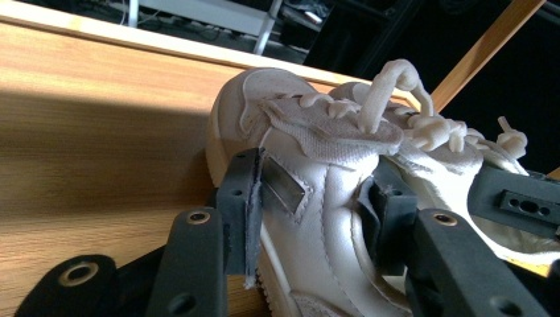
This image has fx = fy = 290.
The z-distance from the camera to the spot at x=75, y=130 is 13.6 cm.
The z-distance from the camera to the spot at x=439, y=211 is 7.3 cm.
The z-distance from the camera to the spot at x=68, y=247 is 10.2 cm.
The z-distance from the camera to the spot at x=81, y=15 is 159.4 cm.
